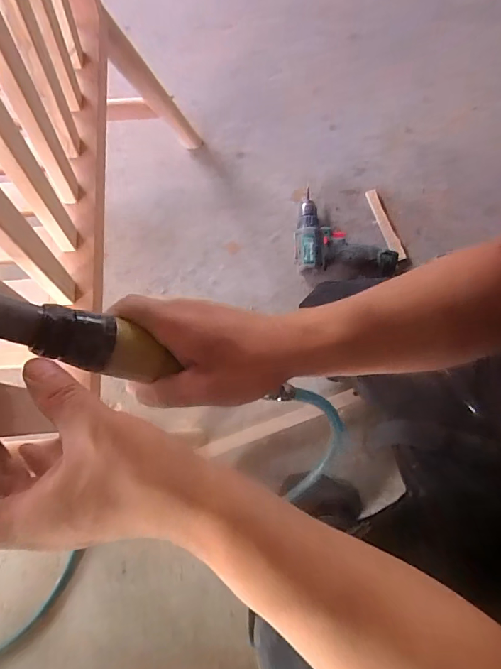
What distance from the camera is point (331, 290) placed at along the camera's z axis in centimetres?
73.9

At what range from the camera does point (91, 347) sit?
0.277m

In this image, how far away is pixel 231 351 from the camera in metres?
0.281

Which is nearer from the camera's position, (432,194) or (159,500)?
(159,500)

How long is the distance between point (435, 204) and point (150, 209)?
0.616m

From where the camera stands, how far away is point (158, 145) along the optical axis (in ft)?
3.136

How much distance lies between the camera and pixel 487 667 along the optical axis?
0.229 m

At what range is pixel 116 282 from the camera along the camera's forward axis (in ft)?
2.975

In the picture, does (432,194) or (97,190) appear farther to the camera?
(432,194)

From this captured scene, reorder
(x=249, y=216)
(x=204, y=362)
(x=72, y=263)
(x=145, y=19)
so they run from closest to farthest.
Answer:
(x=204, y=362), (x=72, y=263), (x=249, y=216), (x=145, y=19)

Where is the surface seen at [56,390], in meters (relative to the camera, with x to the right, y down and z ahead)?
(-0.111, 0.032, 0.237)

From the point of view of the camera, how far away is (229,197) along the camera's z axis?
36.77 inches

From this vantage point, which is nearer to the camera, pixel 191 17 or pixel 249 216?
pixel 249 216

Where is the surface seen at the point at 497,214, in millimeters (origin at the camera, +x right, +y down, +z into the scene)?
(495, -240, 834)

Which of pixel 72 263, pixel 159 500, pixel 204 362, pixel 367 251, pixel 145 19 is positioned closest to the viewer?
pixel 159 500

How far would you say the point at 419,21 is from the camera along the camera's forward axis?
0.931 meters

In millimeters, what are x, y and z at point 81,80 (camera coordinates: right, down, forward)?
(-231, -346, 568)

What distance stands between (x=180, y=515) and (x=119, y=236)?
81.9 cm

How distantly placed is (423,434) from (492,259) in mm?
215

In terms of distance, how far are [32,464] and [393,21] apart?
1.137 meters

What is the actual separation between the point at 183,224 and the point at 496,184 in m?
0.661

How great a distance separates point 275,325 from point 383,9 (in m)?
1.028

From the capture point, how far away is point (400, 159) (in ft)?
2.943
